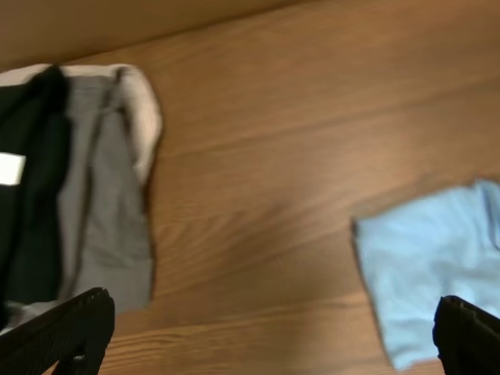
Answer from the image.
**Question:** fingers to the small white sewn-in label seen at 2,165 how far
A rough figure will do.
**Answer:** The gap is 31 centimeters.

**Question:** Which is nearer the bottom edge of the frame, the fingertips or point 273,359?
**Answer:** Point 273,359 is nearer the bottom of the frame than the fingertips.

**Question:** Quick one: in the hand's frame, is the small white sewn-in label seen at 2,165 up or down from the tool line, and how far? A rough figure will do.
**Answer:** Shift 4 centimeters down.

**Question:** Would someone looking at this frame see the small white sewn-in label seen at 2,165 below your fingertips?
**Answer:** No.

